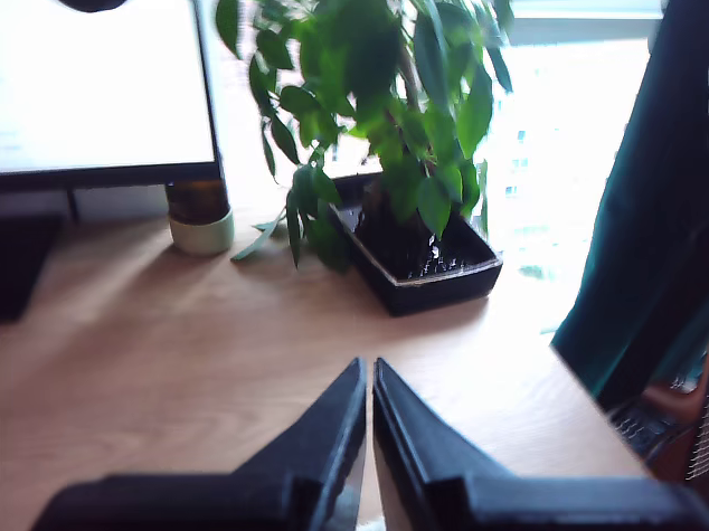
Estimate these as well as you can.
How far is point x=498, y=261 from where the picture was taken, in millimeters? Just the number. 477
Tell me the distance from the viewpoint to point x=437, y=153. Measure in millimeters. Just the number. 450
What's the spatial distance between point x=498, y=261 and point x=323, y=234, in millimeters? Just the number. 171
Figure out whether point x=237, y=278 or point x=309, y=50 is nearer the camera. point x=309, y=50
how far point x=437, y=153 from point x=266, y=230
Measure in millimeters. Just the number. 209
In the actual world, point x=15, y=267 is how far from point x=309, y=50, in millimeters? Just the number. 342
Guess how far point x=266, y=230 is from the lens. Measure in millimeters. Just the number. 555
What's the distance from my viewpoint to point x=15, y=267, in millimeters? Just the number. 484
